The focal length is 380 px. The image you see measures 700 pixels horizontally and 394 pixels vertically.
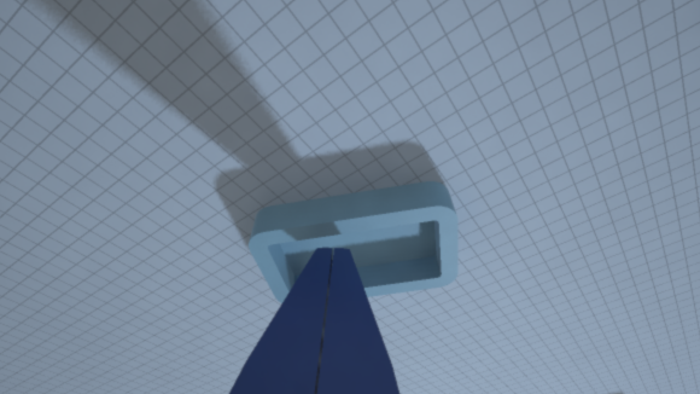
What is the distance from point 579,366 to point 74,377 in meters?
0.369

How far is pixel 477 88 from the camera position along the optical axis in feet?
0.444

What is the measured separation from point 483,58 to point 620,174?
0.089m

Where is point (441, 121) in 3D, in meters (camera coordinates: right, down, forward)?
(0.035, -0.029, 0.144)

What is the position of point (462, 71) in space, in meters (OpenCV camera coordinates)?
(0.040, -0.044, 0.131)

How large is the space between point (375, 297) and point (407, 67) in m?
0.135

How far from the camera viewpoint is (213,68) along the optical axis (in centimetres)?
13.0

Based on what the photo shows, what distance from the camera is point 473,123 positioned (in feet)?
0.474

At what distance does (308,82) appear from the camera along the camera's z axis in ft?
0.437

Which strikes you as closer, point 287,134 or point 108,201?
point 287,134

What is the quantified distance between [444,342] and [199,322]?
0.158m

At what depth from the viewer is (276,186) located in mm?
163

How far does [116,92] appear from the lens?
0.135 m

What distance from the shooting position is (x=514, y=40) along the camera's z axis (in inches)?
4.89

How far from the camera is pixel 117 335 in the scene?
23.6cm
